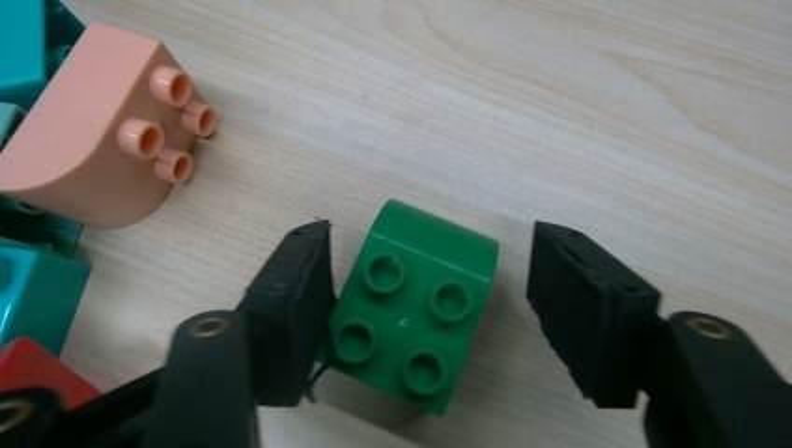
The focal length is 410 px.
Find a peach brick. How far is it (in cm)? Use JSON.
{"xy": [103, 140], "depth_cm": 9.3}
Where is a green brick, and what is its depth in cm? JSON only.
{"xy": [417, 303], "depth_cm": 8.2}
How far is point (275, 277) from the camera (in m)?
0.071
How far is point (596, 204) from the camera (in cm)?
12.2
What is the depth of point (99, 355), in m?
0.108
